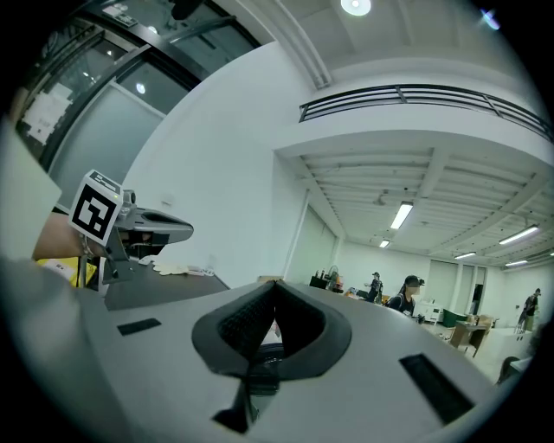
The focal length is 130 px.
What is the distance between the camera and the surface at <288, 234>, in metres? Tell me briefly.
2.21 meters or so.
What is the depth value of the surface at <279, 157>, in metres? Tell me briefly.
It's 1.77 meters away.
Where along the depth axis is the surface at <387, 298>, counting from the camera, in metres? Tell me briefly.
Somewhere near 3.65 meters.
